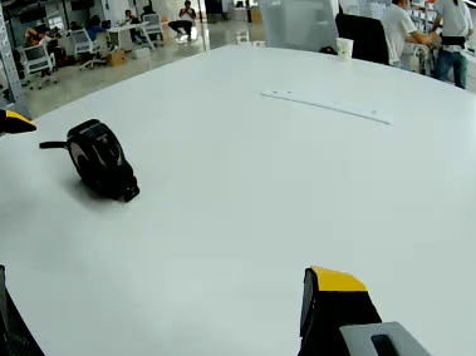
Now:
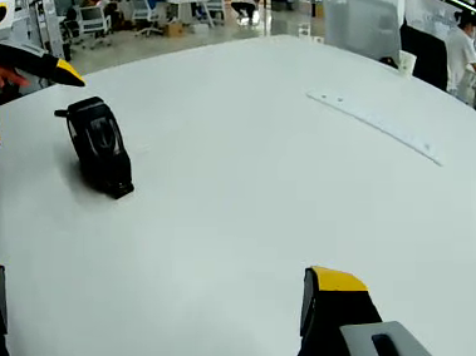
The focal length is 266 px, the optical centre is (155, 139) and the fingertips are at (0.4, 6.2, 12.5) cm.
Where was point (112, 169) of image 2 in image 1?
[119, 177]
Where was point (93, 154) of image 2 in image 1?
[102, 167]
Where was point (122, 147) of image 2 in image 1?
[123, 158]
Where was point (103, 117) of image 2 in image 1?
[105, 134]
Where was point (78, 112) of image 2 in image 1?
[81, 133]
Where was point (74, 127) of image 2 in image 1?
[80, 146]
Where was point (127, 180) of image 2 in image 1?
[133, 184]
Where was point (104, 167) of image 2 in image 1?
[112, 176]
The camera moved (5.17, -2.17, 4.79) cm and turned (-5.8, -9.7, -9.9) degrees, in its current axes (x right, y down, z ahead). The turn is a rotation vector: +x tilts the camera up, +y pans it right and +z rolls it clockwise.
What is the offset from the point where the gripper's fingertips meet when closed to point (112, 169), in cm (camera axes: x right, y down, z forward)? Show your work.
Same point in image 1: (119, 177)
Lens distortion: small
Without the rotation = (119, 177) rotated by (5.8, 9.7, 9.9) degrees = (161, 147)
Shift in x = 161 - 112 = 49 px
Pixels from centre = 161 - 155 = 6 px
Depth = (focal length * move right - pixels from centre * move ahead) / shift = (266 * 5.17 - 6 * 4.79) / 49 = (1375.22 - 28.74) / 49 = 1346.48 / 49 = 27.5 cm
Right of the camera = (x - centre x) * depth / focal length = (112 - 155) * 27.5 / 266 = -4.4 cm
Down from the camera = (y - centre y) * depth / focal length = (169 - 139) * 27.5 / 266 = 3.1 cm
Offset = (right, down, depth) - fingertips = (-4.4, 3.1, 27.5) - (0.4, 6.2, 12.5) = (-4.8, -3.1, 15.0) cm
Would the fingertips close on that exact spot? no
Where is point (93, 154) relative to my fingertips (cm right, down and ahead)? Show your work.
Same point in image 1: (102, 167)
Lens distortion: small
Without the rotation = (102, 167) rotated by (5.8, 9.7, 9.9) degrees = (146, 134)
Shift in x = 146 - 93 = 53 px
Pixels from centre = 146 - 155 = -9 px
Depth = (focal length * move right - pixels from centre * move ahead) / shift = (266 * 5.17 - (-9) * 4.79) / 53 = (1375.22 - (-43.11)) / 53 = 1418.33 / 53 = 26.8 cm
Right of the camera = (x - centre x) * depth / focal length = (93 - 155) * 26.8 / 266 = -6.2 cm
Down from the camera = (y - centre y) * depth / focal length = (154 - 139) * 26.8 / 266 = 1.5 cm
Offset = (right, down, depth) - fingertips = (-6.2, 1.5, 26.8) - (0.4, 6.2, 12.5) = (-6.6, -4.7, 14.3) cm
Would the fingertips close on that exact spot? no
